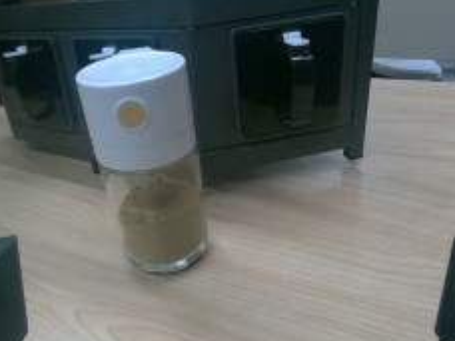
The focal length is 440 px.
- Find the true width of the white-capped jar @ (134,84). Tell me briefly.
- The width of the white-capped jar @ (134,84) is 5.4 cm.
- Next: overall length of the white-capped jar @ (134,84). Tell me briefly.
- Along its longest axis, the white-capped jar @ (134,84) measures 13.6 cm.
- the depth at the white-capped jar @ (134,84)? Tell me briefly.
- The camera sees the white-capped jar @ (134,84) at a depth of 21.4 cm.
